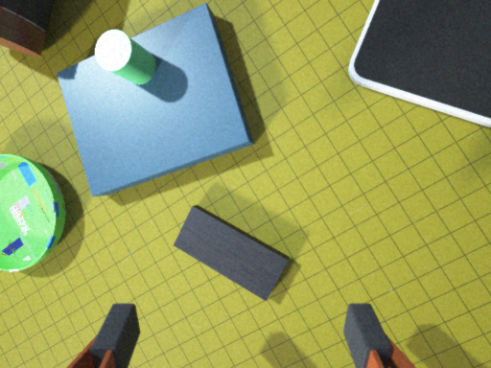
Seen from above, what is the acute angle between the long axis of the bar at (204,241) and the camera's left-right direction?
27°.
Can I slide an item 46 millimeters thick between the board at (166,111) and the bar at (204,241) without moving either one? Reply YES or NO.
NO.
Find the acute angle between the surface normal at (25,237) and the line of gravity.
0°.
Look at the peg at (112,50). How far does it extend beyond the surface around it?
25 millimeters.
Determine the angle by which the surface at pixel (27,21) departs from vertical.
2°.
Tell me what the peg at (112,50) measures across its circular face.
21 millimeters.
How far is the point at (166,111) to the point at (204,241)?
80 millimeters.
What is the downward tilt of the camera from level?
77°.
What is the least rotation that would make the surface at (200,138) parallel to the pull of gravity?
90°.
